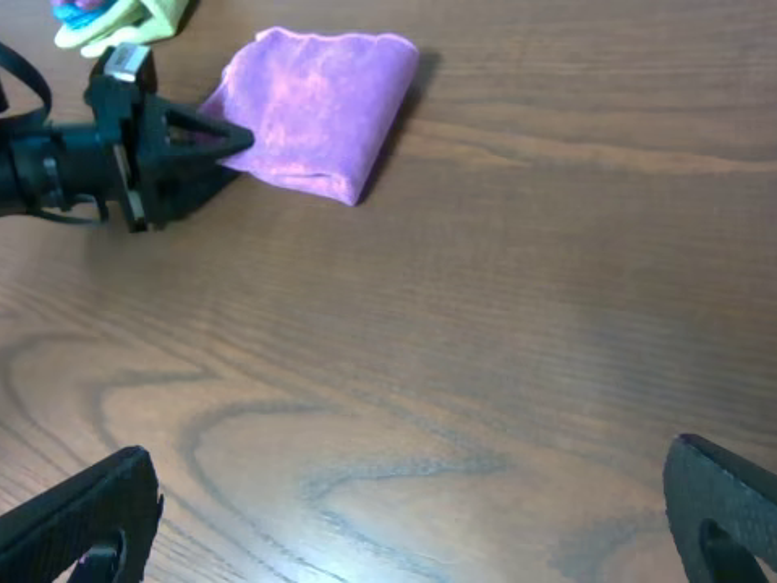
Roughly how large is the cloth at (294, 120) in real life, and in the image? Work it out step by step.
Actual size ≈ 12.2 cm
Endpoints: (267, 182), (331, 38)
Size in the image = √((331 - 267)² + (182 - 38)²) = 158 px
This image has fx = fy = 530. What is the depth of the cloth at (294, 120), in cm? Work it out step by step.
Distance from the camera = focal length × actual size / size in the image = 530 × 12.2 / 158 = 40.9 cm
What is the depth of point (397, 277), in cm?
33.1
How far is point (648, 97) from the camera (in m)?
0.327
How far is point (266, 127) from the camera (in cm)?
39.7
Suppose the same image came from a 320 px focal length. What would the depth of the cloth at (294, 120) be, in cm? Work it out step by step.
Distance from the camera = focal length × actual size / size in the image = 320 × 12.2 / 158 = 24.7 cm
